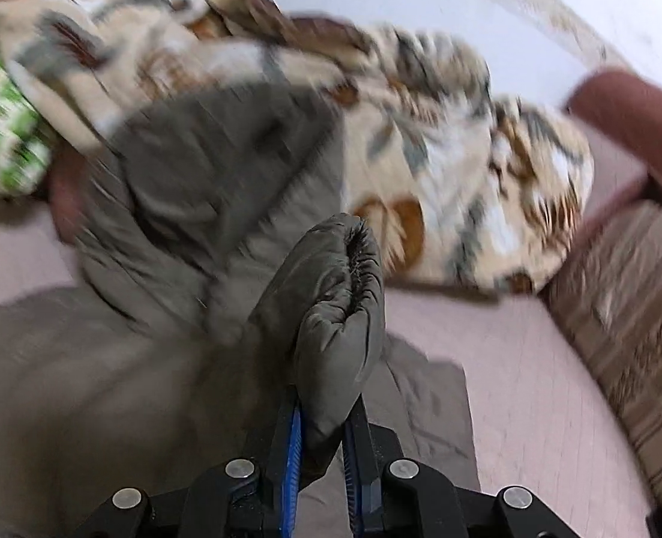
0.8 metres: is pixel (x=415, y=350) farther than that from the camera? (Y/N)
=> N
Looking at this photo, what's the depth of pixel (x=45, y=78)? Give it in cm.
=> 27.5 centimetres
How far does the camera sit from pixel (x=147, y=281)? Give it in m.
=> 0.342 metres
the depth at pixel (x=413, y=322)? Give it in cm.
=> 48.8 centimetres
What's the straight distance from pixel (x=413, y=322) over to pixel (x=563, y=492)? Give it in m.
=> 0.308 metres
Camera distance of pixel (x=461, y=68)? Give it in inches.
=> 21.0 inches
